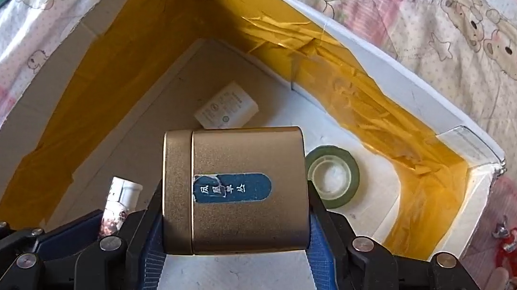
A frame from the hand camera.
- Which way across the photo must the gold tin at (237, 189) be dragged so that it reaches the open white box at (405, 80)? Select right or left.
(a) left (b) right
- (b) right
- Moving the open white box at (405, 80) so it sits at the green tape roll: farther from the camera, or closer to the camera?
(a) closer (b) farther
- (b) farther
- Left or right: which way does the gold tin at (237, 189) travel to reach the green tape roll in this shot?
(a) right (b) left
- (a) right
- Depth from the camera, the green tape roll as reference: is the gold tin at (237, 189) closer or farther?
(a) farther (b) closer
- (b) closer
